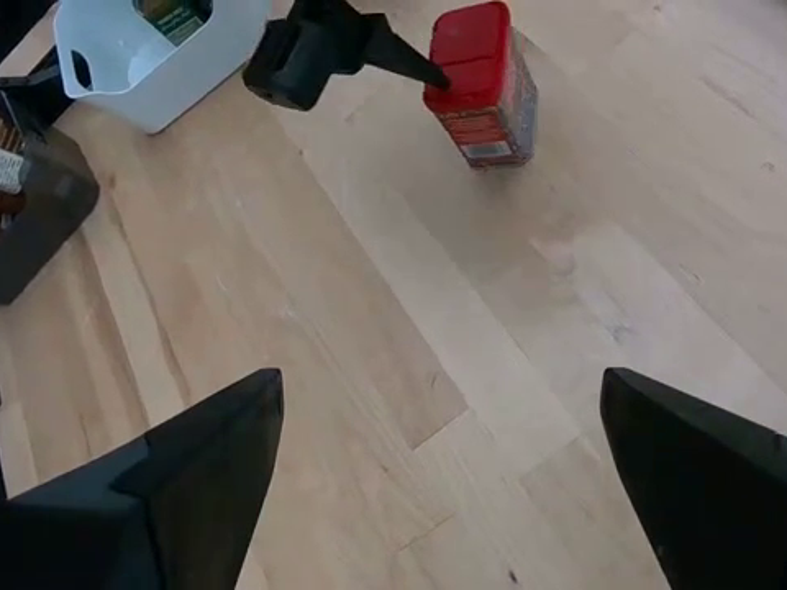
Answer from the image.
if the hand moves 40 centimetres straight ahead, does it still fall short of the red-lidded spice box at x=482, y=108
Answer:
no
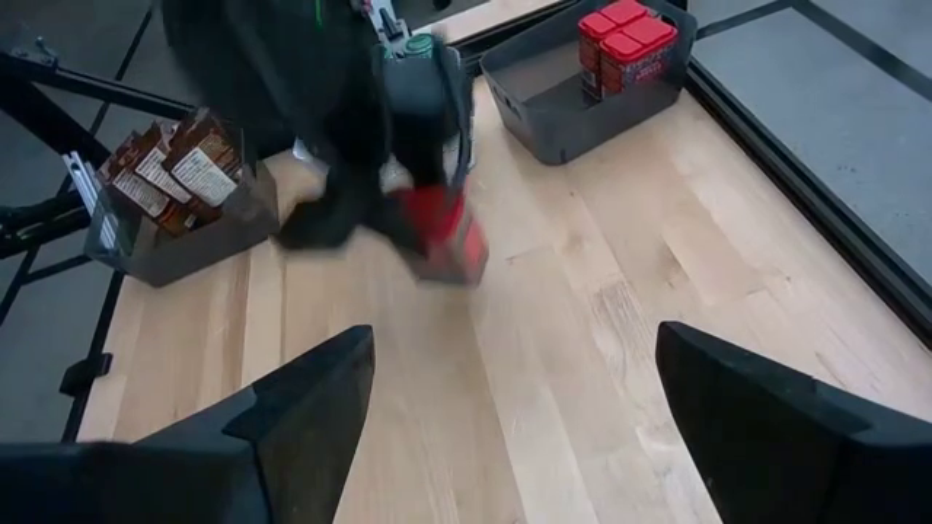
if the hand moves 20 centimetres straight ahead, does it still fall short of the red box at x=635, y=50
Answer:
yes
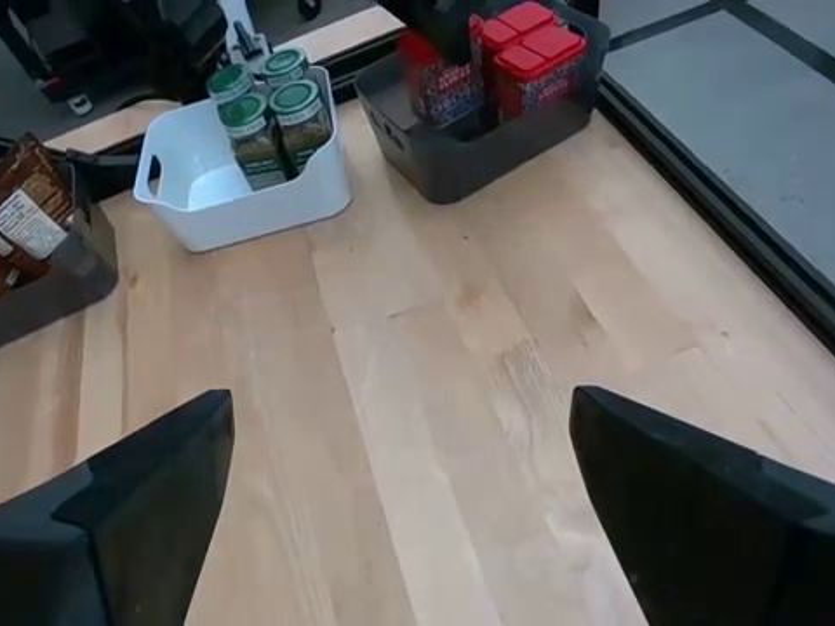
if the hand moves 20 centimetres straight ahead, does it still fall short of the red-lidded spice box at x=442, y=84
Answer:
yes
